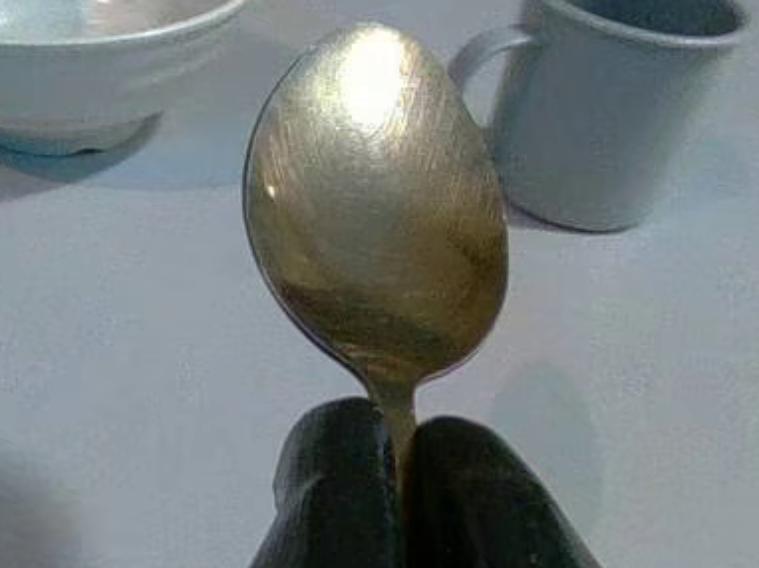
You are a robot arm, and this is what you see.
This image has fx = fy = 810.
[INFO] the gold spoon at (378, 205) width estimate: 4.8 cm.
